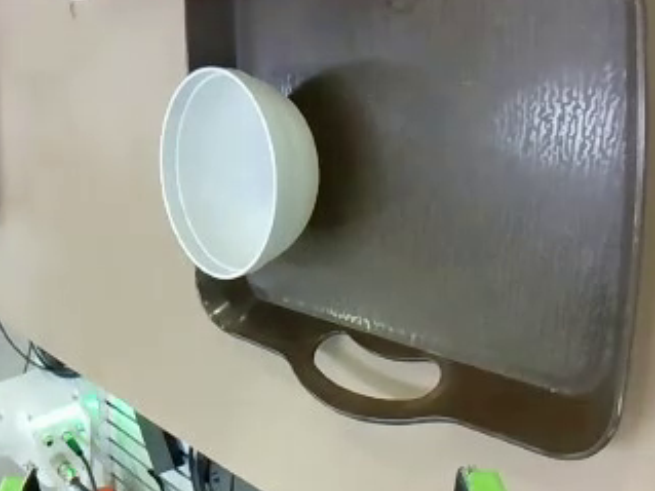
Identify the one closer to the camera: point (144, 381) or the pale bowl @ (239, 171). Should be the pale bowl @ (239, 171).
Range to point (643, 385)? It's roughly 28.4 cm from the lens.
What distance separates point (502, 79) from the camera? About 31.4 cm.
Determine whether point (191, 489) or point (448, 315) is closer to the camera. Point (448, 315), it seems.
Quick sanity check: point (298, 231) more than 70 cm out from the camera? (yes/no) no
